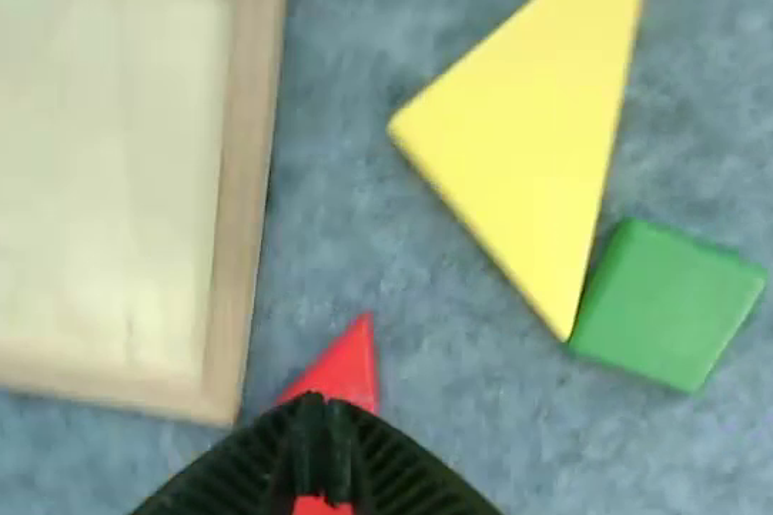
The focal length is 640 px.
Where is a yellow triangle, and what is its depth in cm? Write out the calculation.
Position in the image: (511, 134)
Opposite edges: (412, 102), (611, 145)
Apparent span = sqrt((611 - 412)^2 + (145 - 102)^2) = 204 px
True span ≈ 4.4 cm
Depth = focal length * true span / apparent span = 640 * 4.4 / 204 = 13.8 cm
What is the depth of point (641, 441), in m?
0.172
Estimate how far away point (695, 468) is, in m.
0.174
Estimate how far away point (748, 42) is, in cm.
13.9
